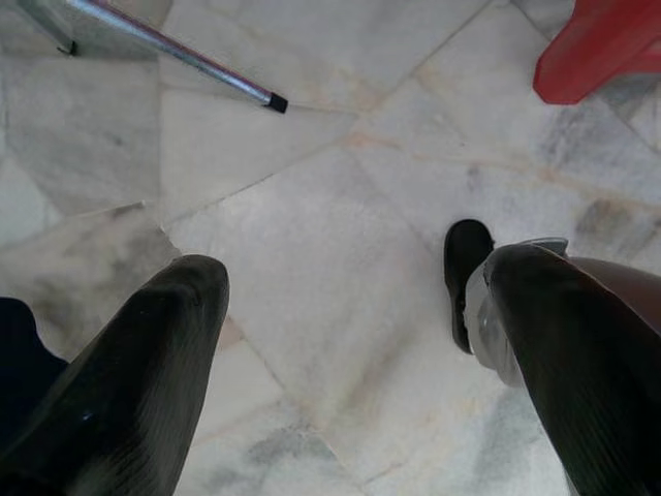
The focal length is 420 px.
So how far away from us is the spot at pixel 346,390 in this picture? Answer: 0.647 m
Is the spot at pixel 254,204 set back farther from the camera than the spot at pixel 547,301? (Y/N) Answer: Y
What depth would a depth sensor at the camera report for the spot at pixel 289,62? Answer: 0.649 m
Looking at this photo, what's the depth of the spot at pixel 237,188? Answer: 0.666 m
Compute the depth of the spot at pixel 459,316 in camera coordinates. Answer: 0.590 m
Range to the spot at pixel 459,103? Answer: 0.615 m
